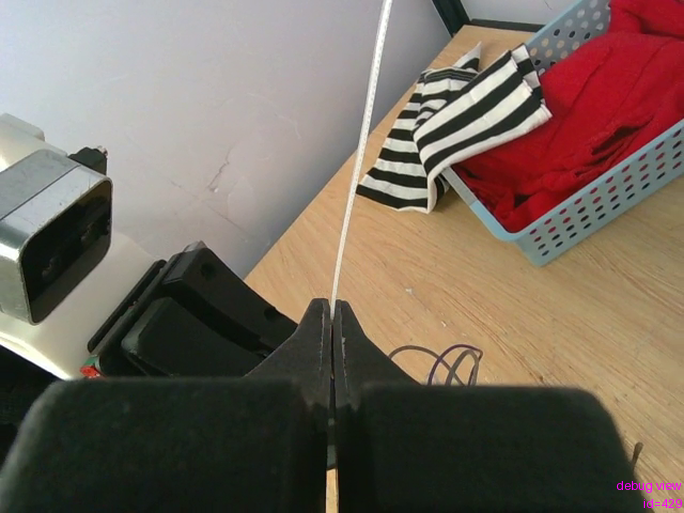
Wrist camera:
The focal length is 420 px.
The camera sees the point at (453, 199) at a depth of 540 millimetres.
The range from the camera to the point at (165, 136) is 622 millimetres.
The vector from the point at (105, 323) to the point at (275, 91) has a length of 591 millimetres.
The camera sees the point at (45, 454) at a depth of 30 millimetres.
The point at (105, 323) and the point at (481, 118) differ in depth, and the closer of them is the point at (105, 323).
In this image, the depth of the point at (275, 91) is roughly 664 millimetres.
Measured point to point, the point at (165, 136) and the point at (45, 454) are 671 millimetres apart.
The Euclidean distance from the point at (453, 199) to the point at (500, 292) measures 150 millimetres.
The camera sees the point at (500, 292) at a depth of 445 millimetres.
